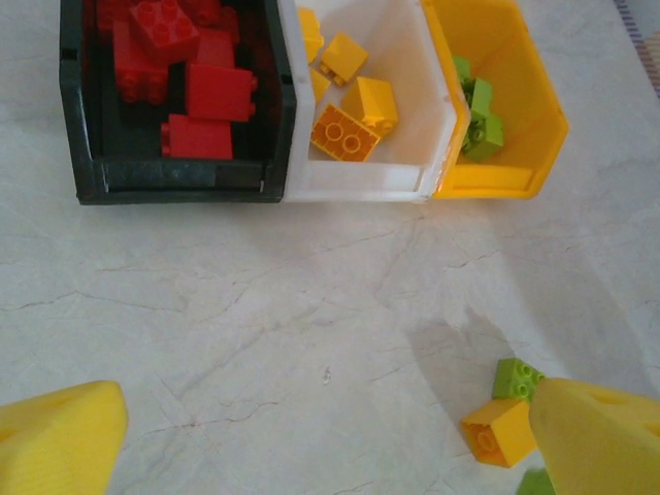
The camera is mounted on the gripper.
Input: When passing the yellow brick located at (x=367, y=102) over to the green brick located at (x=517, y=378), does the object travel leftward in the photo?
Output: No.
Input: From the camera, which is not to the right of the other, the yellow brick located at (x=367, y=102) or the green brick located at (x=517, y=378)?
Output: The yellow brick.
